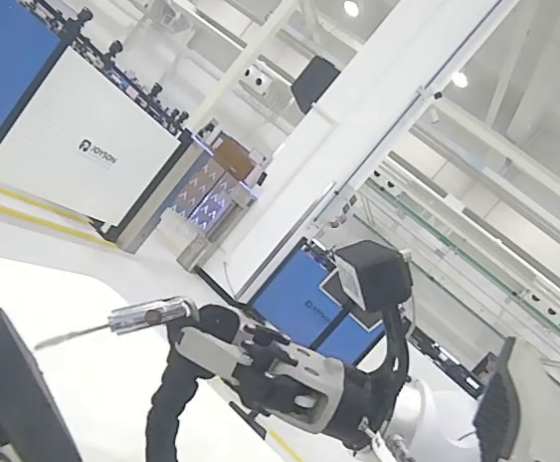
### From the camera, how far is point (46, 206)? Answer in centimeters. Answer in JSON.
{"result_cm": 344.5}

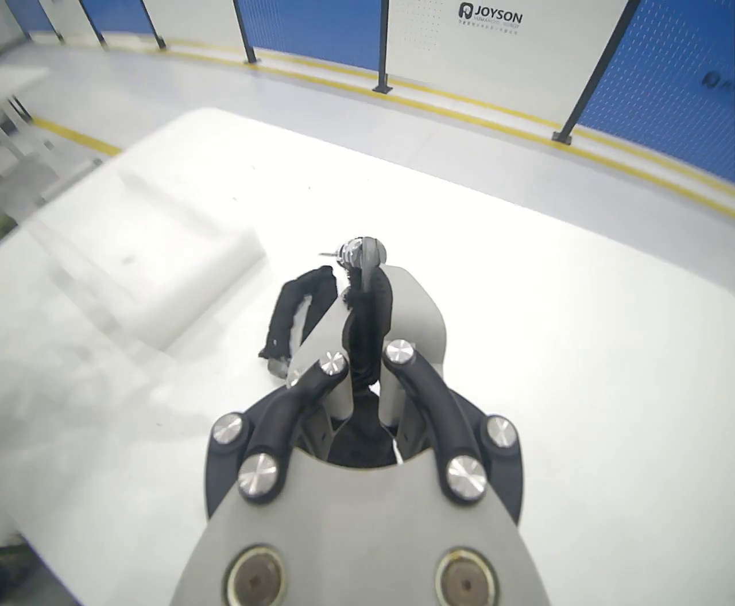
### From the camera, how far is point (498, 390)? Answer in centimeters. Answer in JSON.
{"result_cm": 26.2}

